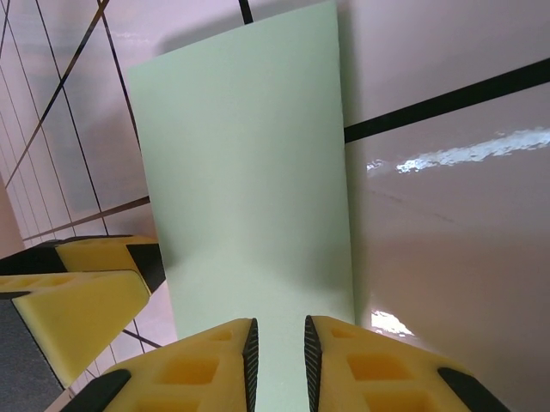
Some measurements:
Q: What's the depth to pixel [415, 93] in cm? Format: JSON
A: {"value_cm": 7.6}
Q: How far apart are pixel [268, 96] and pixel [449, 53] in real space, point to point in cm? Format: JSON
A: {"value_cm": 5.1}
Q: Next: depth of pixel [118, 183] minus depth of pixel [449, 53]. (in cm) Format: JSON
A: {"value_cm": 14.7}
